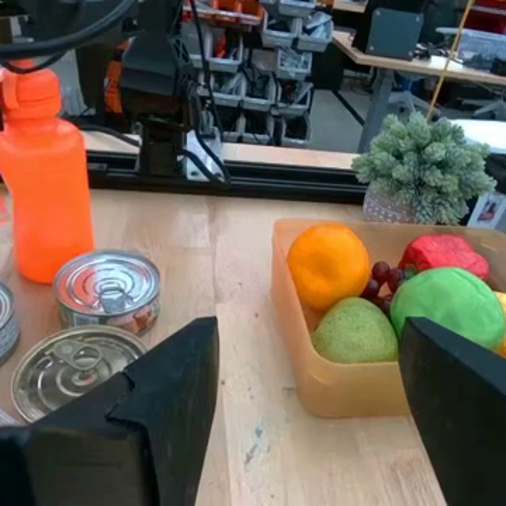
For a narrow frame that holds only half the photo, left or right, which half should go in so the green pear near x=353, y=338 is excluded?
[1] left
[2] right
[1]
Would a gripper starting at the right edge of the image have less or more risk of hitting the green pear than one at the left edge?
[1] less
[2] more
[2]
